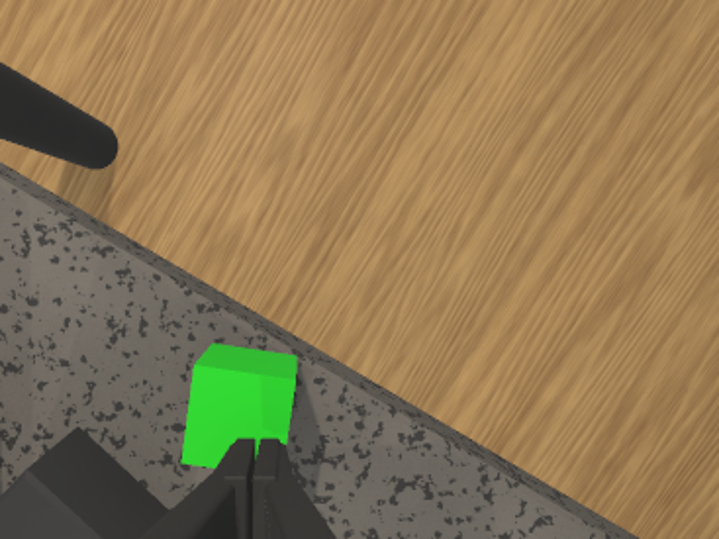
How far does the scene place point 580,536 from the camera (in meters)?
0.17

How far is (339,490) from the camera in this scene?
16.4 centimetres

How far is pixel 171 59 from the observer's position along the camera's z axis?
87.4cm

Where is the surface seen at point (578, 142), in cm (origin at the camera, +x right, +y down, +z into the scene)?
(39.2, -23.2, 98.0)

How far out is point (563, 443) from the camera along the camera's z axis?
3.320 feet

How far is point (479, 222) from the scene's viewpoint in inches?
37.99

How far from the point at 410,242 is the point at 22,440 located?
0.83m

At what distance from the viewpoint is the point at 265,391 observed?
130mm

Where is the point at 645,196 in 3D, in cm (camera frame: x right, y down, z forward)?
(51.7, -13.1, 100.2)

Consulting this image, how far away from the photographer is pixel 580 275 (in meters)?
1.00

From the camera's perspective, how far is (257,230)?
2.991 ft
